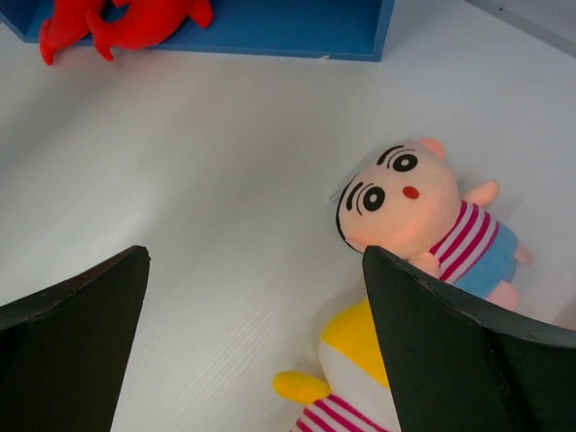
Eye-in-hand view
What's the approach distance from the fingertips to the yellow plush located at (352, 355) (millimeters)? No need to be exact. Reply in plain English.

Approximately 22 mm.

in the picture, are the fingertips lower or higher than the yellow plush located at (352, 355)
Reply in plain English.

In the picture, the fingertips appear higher than the yellow plush located at (352, 355).

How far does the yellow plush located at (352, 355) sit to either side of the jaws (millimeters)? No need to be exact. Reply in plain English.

I'd say 75 mm to the right.

